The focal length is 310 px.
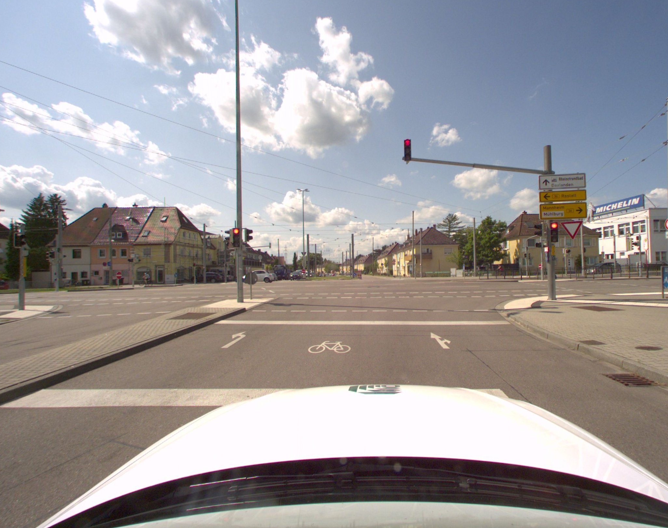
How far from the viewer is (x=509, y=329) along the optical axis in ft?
23.7

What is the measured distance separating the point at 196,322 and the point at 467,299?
10611 mm

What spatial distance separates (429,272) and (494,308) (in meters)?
42.7

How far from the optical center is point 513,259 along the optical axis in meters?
47.1

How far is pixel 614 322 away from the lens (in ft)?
22.4

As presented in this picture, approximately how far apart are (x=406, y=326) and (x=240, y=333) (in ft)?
13.1

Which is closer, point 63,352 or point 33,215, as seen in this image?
point 63,352

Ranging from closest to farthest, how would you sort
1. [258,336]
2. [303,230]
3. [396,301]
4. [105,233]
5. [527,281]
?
1. [258,336]
2. [396,301]
3. [527,281]
4. [303,230]
5. [105,233]

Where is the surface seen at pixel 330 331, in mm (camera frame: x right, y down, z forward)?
(-39, 1584, 7590)

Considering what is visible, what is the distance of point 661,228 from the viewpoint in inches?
1760

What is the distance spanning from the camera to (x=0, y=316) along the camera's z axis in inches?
508

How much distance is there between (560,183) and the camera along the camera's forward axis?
11.7 metres

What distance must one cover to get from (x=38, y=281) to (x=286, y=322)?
203 feet

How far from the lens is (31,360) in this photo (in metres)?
5.38

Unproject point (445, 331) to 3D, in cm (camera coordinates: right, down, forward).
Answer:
(269, 159, 723)

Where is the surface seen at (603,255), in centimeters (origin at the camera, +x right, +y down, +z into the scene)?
(4500, -145, 4746)

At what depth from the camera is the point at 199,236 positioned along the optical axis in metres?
60.2

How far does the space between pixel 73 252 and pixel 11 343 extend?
5579 centimetres

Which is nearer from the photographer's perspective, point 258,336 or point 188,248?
point 258,336

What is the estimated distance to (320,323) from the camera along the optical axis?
852 centimetres

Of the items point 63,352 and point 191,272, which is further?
point 191,272

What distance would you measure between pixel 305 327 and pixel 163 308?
813 cm

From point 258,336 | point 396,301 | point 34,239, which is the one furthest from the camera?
point 34,239
